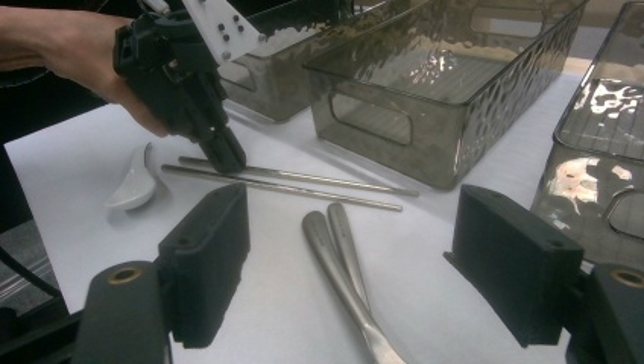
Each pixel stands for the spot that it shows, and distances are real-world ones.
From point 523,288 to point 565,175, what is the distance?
13.5cm

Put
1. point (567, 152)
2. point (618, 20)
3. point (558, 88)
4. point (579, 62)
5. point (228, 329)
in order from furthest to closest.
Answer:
point (579, 62) > point (558, 88) > point (618, 20) > point (228, 329) > point (567, 152)

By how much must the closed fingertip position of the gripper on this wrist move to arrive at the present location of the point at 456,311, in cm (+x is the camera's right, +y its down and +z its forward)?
(6.8, 6.7, 7.4)

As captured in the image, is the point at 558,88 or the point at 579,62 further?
the point at 579,62

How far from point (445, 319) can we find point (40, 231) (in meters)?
0.335

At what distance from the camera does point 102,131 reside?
420mm

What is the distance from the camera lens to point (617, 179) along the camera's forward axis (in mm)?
158

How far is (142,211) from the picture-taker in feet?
0.955

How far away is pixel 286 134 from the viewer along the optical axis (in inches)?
14.02

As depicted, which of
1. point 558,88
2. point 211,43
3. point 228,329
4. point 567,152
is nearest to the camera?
point 567,152

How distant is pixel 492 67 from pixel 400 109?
0.242 meters

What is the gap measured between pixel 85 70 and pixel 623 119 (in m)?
0.453

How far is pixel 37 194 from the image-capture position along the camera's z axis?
33.0 cm

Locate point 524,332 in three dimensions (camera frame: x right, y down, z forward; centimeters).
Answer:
(4.5, 3.3, 7.2)

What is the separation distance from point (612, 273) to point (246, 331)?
0.592 ft

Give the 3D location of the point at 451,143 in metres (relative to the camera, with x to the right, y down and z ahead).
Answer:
(0.090, -0.027, 0.228)

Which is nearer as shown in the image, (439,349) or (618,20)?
(439,349)

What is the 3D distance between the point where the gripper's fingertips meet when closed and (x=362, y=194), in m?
0.159

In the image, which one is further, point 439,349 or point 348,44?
point 348,44

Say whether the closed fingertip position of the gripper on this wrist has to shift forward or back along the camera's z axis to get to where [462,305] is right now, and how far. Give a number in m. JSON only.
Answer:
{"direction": "forward", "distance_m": 0.076}

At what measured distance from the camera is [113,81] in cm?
24.6

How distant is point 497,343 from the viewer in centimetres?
17.1

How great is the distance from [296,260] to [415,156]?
11.9 centimetres

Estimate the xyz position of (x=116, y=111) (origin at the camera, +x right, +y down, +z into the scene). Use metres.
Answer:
(-0.287, -0.099, 0.459)

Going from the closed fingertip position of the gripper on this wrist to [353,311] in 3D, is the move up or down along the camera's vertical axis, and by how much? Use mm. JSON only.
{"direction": "down", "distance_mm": 67}

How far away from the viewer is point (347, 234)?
23.5cm

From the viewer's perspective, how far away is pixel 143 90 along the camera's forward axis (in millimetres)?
240
